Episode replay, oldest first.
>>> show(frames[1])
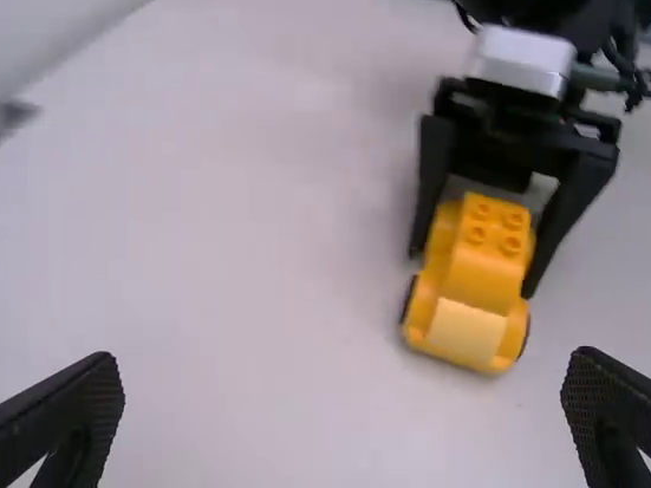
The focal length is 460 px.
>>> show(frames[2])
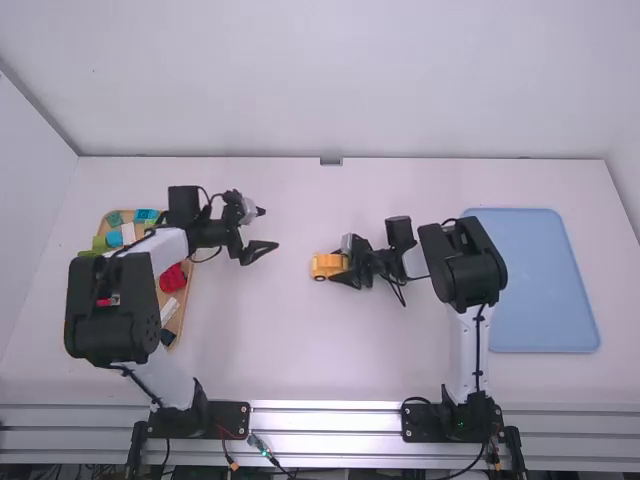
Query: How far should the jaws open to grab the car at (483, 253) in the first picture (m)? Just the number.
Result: 0.049
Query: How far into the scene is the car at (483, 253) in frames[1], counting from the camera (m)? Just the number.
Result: 0.218
